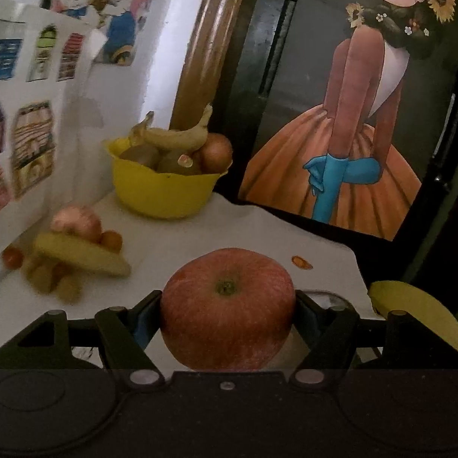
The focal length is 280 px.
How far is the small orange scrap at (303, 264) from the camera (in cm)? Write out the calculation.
Physical size ≈ 3.9 cm
Opposite edges: (291, 257), (311, 269)
Apparent size = √((311 - 291)² + (269 - 257)²) = 23 px
Depth = focal length · physical size / apparent size = 280 · 3.9 / 23 = 47.5 cm
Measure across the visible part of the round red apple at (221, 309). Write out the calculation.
Physical size ≈ 6.1 cm
Opposite edges: (160, 309), (294, 309)
Apparent size = 294 - 160 = 134 px
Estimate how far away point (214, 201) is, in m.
0.571
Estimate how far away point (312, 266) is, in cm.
46.3
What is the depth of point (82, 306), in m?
0.264
